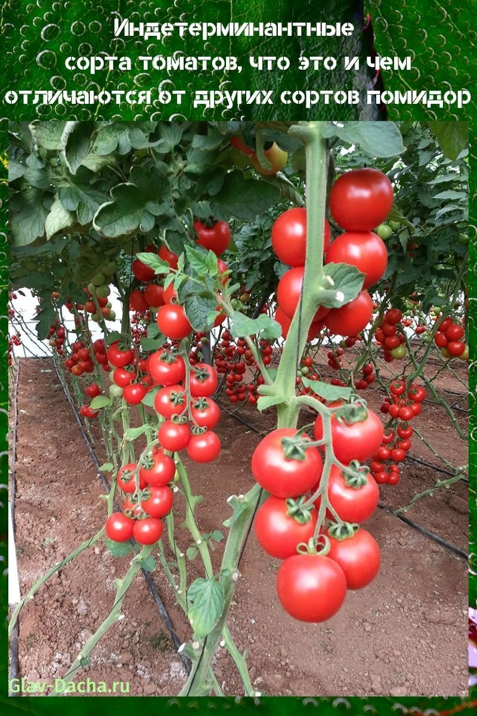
The estimate for the length of the cluster of red tomatoes at <301, 506> is 18.6 centimetres.
The span of the cluster of red tomatoes at <301, 506> from edge to edge is 9.6 centimetres.
Of the tomato plant leaf at <204, 605> and the green leaf at <369, 136>, the lower depth value goes to the green leaf.
The breadth of the red tomato at <311, 587> is about 5.8 centimetres.
The width of the tomato plant leaf at <204, 605> is 3.8 centimetres.
The red tomato at <311, 587> lies at roughly 41.6 centimetres from the camera.
